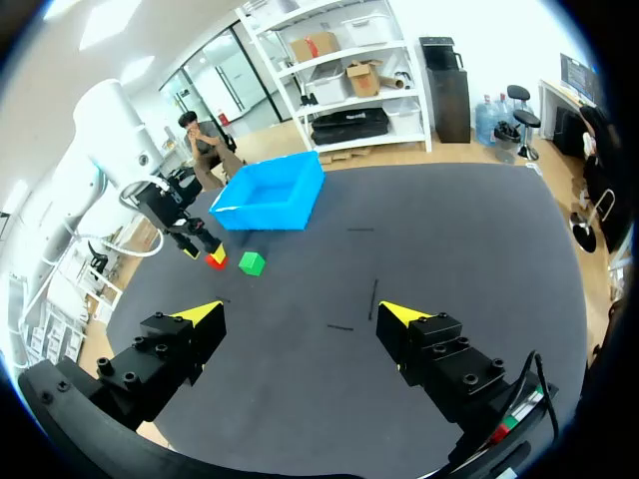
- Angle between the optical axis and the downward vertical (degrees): 43
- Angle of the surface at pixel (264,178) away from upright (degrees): 4
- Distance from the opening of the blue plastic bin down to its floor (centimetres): 7.0
